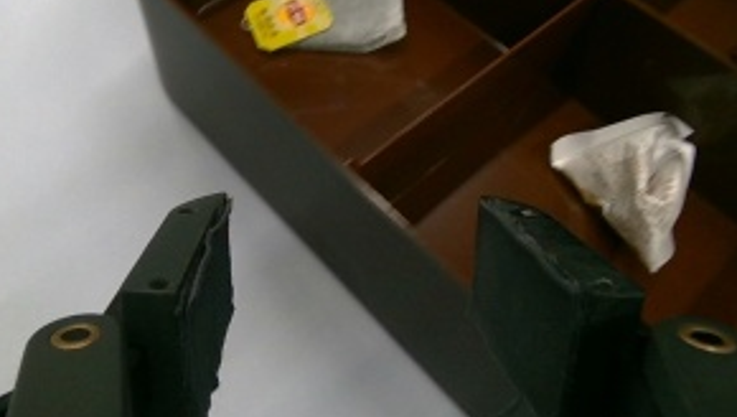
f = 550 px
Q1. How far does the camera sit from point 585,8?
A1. 19.8 cm

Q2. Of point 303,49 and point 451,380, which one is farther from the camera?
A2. point 303,49

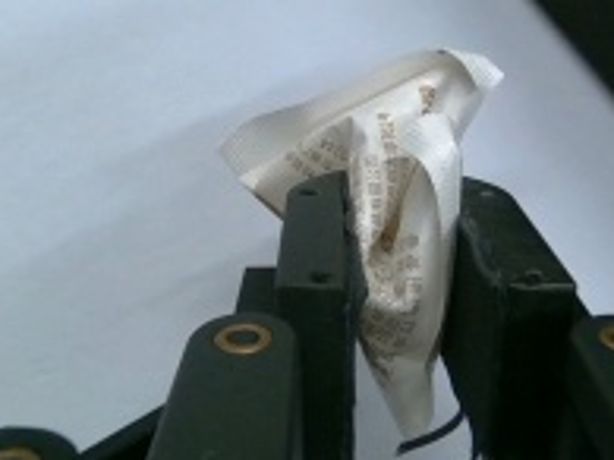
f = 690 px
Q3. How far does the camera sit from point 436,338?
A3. 9.5 cm

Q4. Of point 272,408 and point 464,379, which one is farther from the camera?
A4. point 464,379

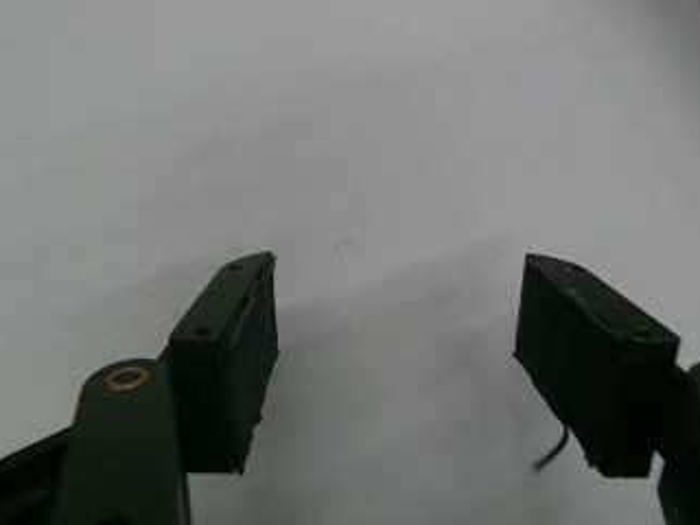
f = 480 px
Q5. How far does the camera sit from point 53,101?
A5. 14.9 cm

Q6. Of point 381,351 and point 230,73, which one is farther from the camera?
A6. point 230,73

